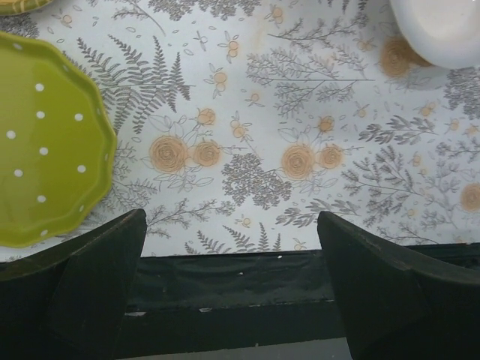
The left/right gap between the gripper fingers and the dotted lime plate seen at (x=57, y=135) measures 6.8 inches to the left.
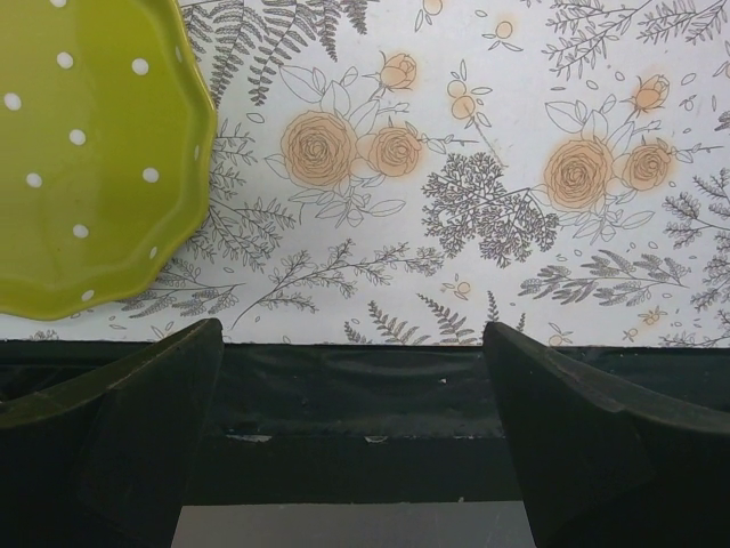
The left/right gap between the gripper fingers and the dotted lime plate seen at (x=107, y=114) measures 4.8 inches to the left.
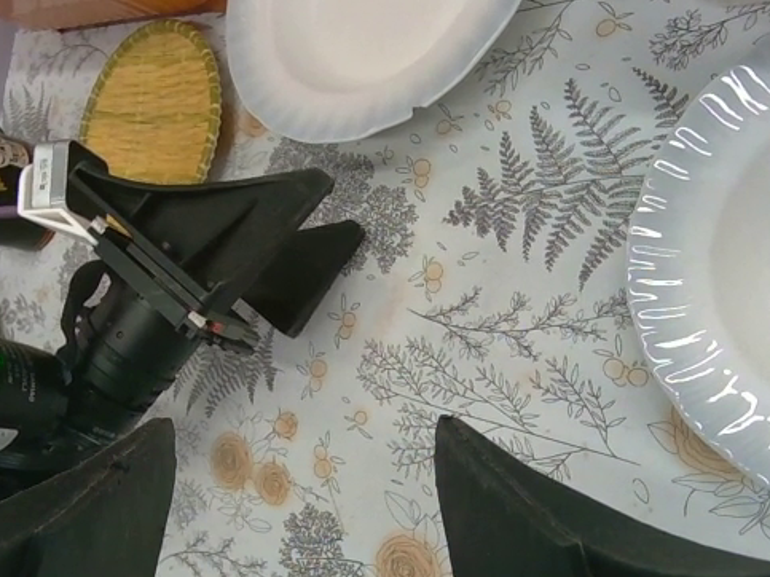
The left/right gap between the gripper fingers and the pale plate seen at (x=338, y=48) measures 0.7 inches to the right.
